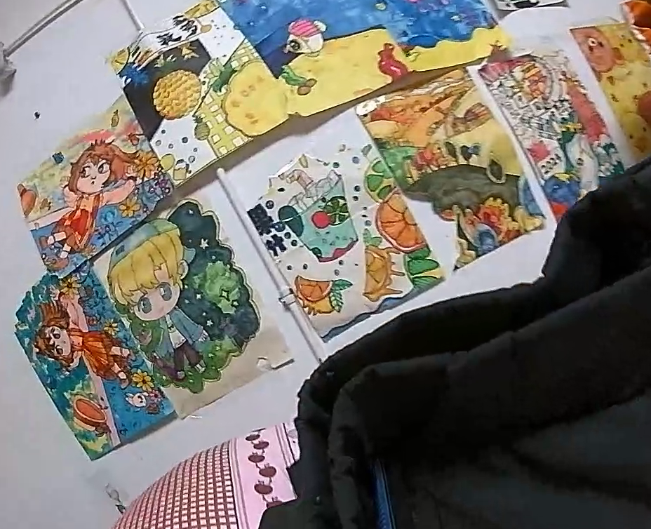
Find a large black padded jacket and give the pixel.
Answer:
(601,377)

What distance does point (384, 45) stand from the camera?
0.760 meters

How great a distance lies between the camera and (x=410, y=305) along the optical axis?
770mm

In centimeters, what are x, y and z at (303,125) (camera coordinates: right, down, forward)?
(-4.1, -25.3, 75.9)

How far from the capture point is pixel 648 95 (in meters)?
0.808

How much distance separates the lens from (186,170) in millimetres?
738

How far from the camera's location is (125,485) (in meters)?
0.741

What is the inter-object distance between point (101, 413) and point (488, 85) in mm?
1001

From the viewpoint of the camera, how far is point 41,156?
2.413 feet

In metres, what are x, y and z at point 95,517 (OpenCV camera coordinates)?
(-0.527, 0.524, 0.738)

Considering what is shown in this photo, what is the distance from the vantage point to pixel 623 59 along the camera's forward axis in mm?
805

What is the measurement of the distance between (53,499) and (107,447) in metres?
0.236

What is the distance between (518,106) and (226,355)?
29.44 inches

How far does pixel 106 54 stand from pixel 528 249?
0.938 metres

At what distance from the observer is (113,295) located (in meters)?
0.739

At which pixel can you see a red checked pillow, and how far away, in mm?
(187, 524), 347 mm
